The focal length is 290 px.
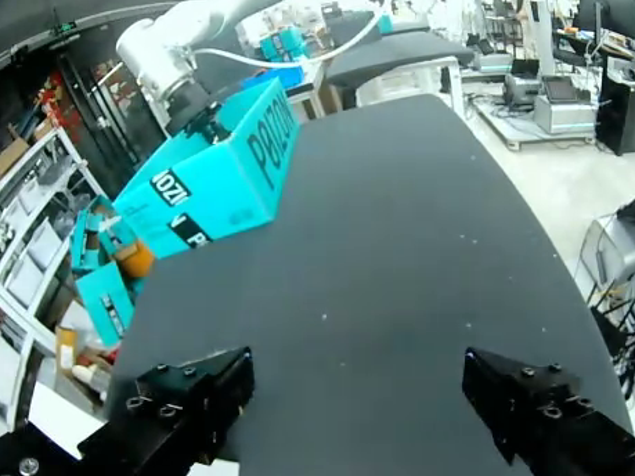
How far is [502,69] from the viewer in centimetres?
232.0

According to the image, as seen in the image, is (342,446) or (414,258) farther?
(414,258)

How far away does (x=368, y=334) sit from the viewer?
0.281 metres

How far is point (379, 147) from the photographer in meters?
0.536

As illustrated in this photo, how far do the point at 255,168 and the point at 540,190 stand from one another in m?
1.503

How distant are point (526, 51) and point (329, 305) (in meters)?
2.804

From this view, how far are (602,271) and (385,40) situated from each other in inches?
76.89

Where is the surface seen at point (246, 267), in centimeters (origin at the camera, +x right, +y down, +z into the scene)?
(-10.5, 4.3, 42.4)

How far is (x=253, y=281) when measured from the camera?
399mm

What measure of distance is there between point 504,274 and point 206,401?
0.984 feet

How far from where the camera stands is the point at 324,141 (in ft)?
2.095

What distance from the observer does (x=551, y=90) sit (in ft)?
4.040

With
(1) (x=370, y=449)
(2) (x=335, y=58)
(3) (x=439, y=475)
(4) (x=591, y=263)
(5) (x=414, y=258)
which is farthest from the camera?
(2) (x=335, y=58)

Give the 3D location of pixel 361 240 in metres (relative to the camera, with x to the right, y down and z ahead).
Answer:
(0.058, 0.003, 0.378)

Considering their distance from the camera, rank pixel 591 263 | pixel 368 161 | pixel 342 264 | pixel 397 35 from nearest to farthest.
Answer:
pixel 342 264 < pixel 368 161 < pixel 591 263 < pixel 397 35

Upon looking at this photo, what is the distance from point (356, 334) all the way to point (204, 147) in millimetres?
703

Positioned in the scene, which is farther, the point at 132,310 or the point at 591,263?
the point at 132,310

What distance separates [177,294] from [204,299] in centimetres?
7.4

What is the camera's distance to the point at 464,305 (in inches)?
10.27

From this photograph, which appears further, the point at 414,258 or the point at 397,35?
the point at 397,35

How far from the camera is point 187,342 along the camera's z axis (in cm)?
36.4

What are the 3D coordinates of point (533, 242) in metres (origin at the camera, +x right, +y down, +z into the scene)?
(0.249, 0.002, 0.273)

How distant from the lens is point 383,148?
1.734ft
